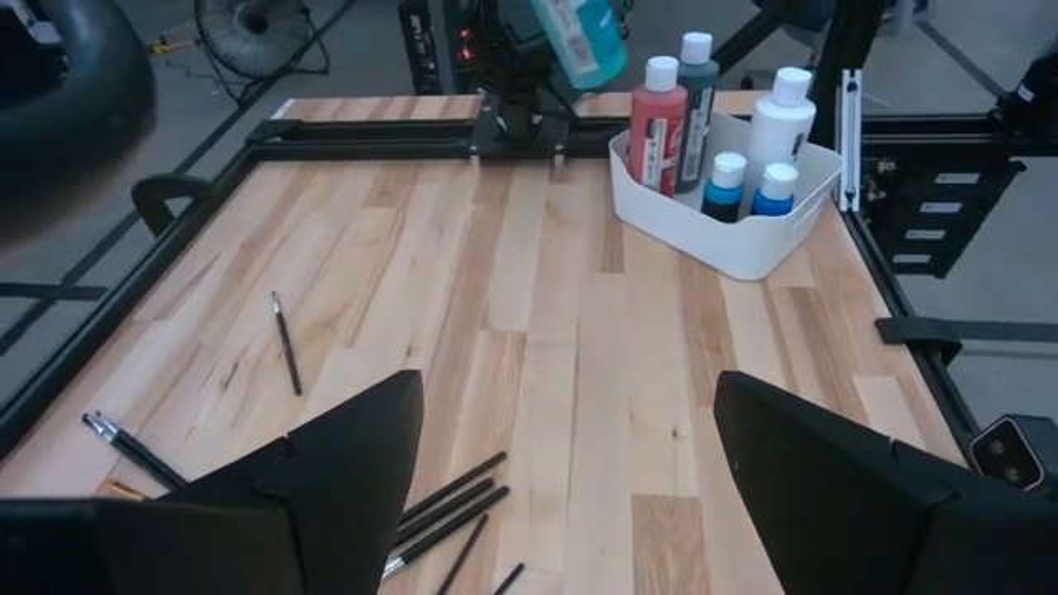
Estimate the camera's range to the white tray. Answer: 48.1 cm
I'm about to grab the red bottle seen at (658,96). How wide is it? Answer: 4.6 cm
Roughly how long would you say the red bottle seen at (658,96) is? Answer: 11.8 cm
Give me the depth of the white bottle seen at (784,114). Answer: 44.5 cm
